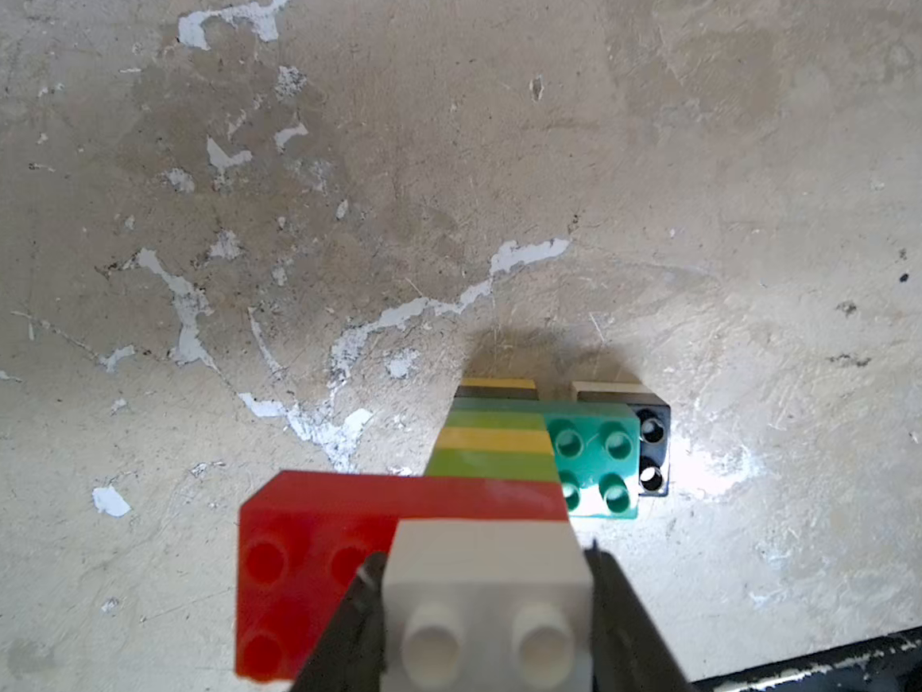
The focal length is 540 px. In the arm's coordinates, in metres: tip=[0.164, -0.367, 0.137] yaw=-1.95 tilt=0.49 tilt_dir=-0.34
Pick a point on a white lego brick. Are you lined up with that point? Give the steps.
White lego brick: pixel (486, 583)
Where the gripper would land: (494, 584)
Offset right in the picture ≈ -0.001 m
Offset up in the picture ≈ 0.010 m
Picture right, in the arm's axes = (cos(yaw), sin(yaw)) = (cos(-1.95), sin(-1.95)) = (-0.370, -0.929)
Picture up, in the arm's axes = (-sin(yaw), cos(yaw)) = (0.929, -0.370)
Move = offset right * picture right + offset up * picture up = -0.001 * (-0.370, -0.929) + 0.010 * (0.929, -0.370) = (0.010, -0.003) m
New position = tip + move = (0.164, -0.367) + (0.010, -0.003) = (0.174, -0.370) m
Length of the move = sqrt(0.010^2 + (-0.003)^2) = 0.010 m
Lined up (within 0.02 m)? 0.010 < 0.02, so yes
